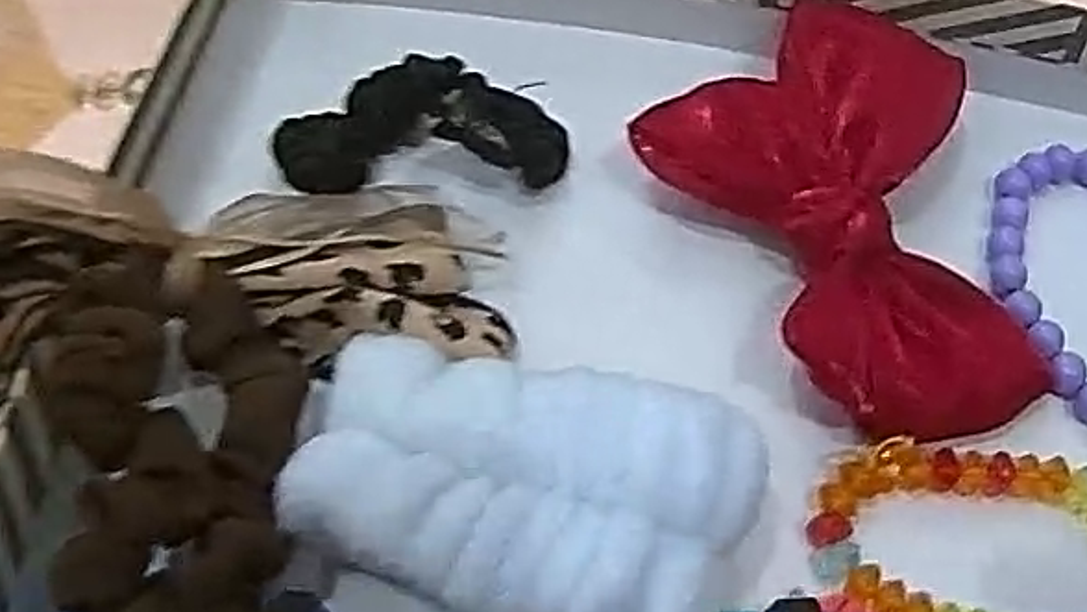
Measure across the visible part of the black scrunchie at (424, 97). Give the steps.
Actual size ~ 6.4 cm
Opposite edges: (278, 125), (557, 123)
Size in the image = sqrt((557 - 278)**2 + (125 - 123)**2) = 279 px
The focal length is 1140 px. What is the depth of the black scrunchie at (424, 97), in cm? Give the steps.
Distance from the camera = focal length * actual size / size in the image = 1140 * 6.4 / 279 = 26.2 cm
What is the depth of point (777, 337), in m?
0.245
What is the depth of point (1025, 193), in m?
0.260
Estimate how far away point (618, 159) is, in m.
0.267
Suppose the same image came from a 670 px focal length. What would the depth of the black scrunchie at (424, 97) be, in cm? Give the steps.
Distance from the camera = focal length * actual size / size in the image = 670 * 6.4 / 279 = 15.4 cm
